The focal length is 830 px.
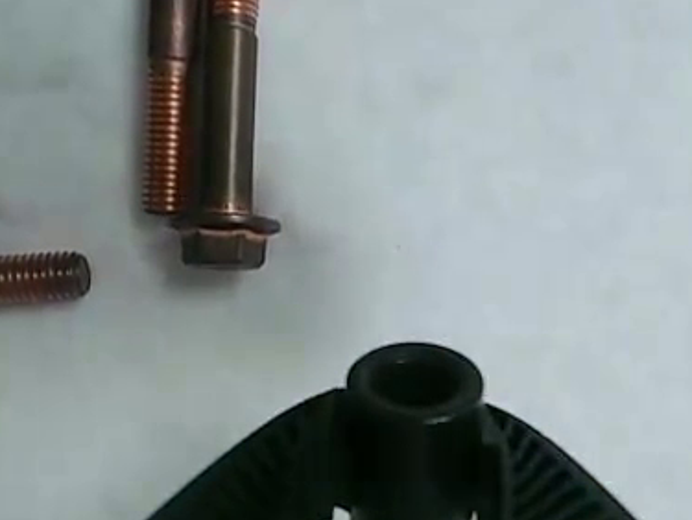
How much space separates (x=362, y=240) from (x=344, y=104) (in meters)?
0.028

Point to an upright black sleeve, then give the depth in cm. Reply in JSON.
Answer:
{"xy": [414, 472], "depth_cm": 11.9}

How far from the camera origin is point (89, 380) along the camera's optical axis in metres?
0.171

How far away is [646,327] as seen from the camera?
16.5 centimetres

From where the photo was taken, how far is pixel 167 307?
17.1 centimetres

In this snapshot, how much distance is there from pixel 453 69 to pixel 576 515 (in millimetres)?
98

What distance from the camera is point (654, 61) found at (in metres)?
0.166

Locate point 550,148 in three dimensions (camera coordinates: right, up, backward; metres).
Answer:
(0.042, 0.023, -0.167)

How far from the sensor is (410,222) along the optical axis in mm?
168

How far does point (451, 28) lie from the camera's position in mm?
169

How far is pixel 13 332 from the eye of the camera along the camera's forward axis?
0.172 meters

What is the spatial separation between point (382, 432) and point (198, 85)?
0.083 m

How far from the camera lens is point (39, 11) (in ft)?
0.569

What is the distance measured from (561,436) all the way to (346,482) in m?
0.059

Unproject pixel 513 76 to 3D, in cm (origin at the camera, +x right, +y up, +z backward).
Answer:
(3.4, 3.7, -16.8)
